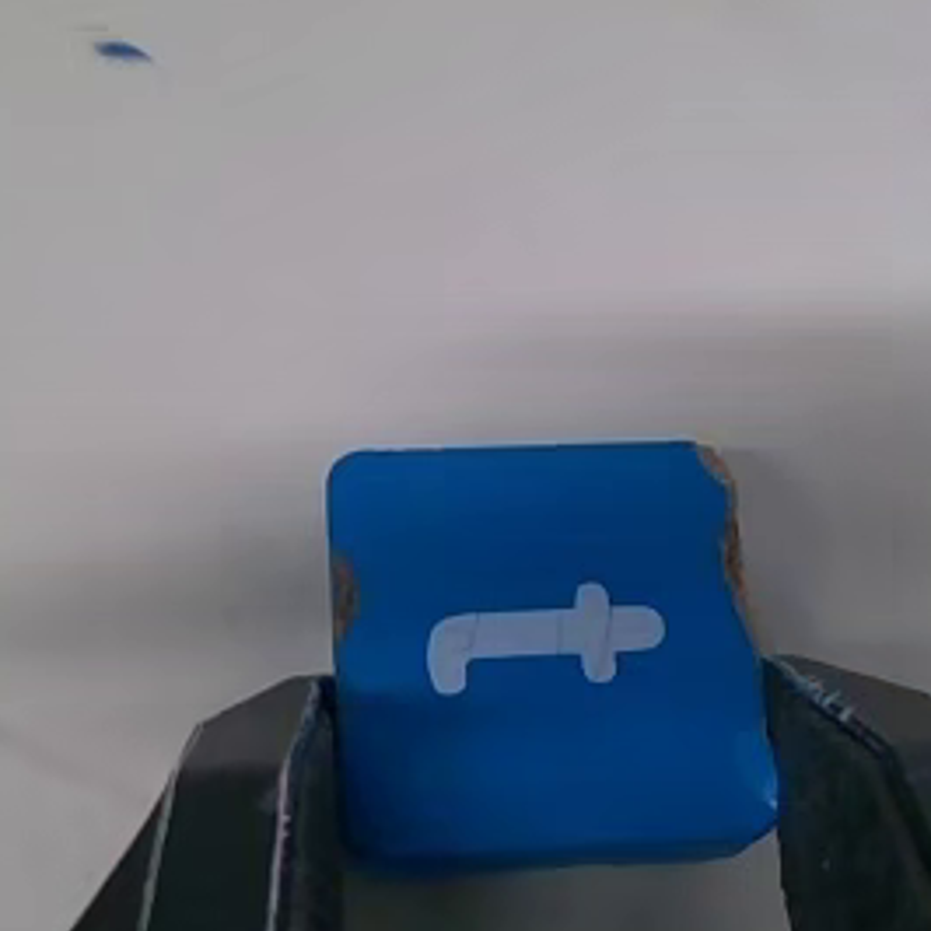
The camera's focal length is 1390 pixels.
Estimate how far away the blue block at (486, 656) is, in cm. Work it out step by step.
True size ≈ 2.9 cm
Opposite edges: (338, 663), (751, 646)
Apparent size = √((751 − 338)² + (663 − 646)²) = 413 px
Distance from the camera = focal length × true size / apparent size = 1390 × 2.9 / 413 = 9.8 cm
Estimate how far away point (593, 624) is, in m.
0.10
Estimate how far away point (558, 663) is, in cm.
9.8
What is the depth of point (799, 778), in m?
0.09
